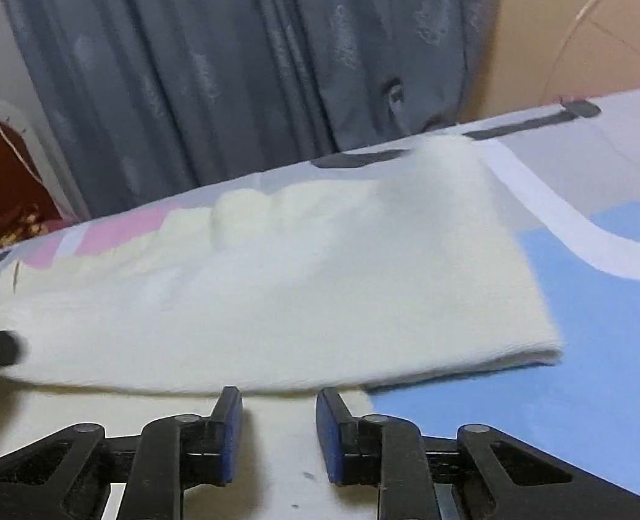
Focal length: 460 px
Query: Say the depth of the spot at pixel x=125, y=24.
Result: 36.2 inches
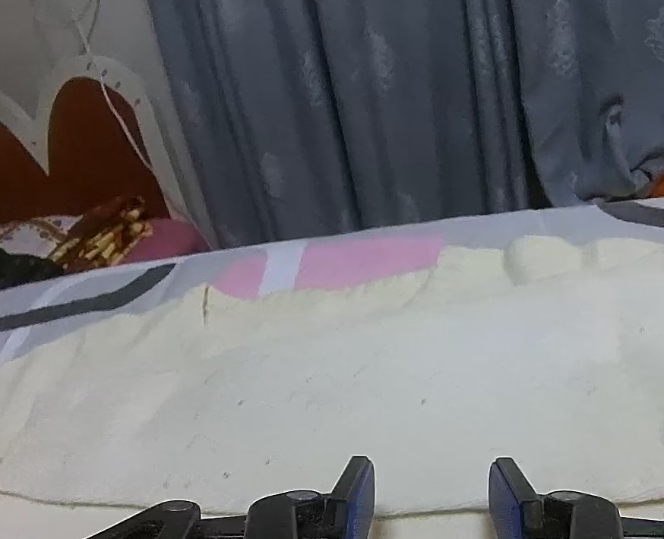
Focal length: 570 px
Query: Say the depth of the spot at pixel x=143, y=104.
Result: 48.5 inches
